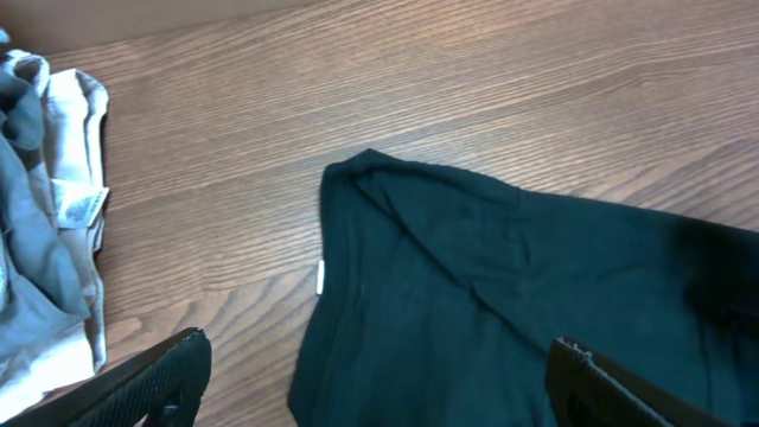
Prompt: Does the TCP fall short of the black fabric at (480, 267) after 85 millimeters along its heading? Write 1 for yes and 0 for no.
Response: 1

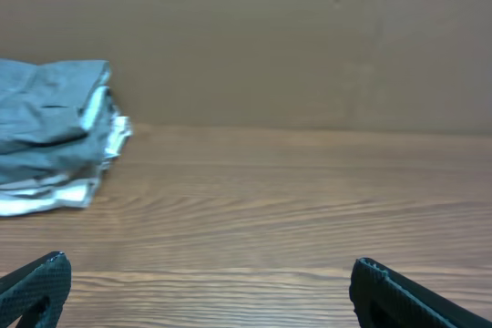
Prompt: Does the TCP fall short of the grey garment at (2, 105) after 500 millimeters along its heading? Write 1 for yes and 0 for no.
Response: 0

